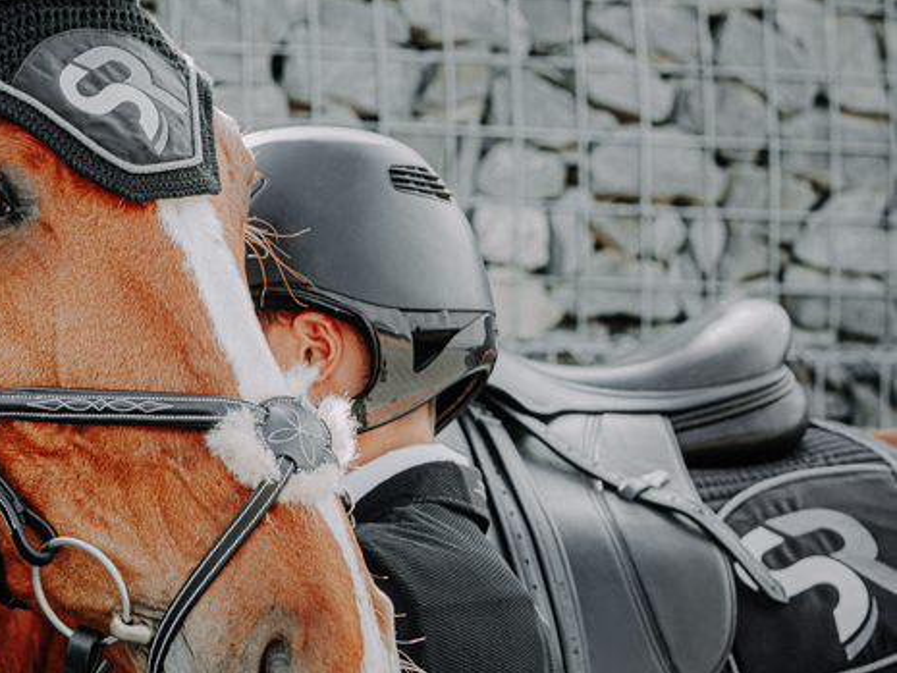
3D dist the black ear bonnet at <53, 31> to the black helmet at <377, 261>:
37.3cm
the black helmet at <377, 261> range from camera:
124.1cm
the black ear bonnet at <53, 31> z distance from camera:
95.1cm
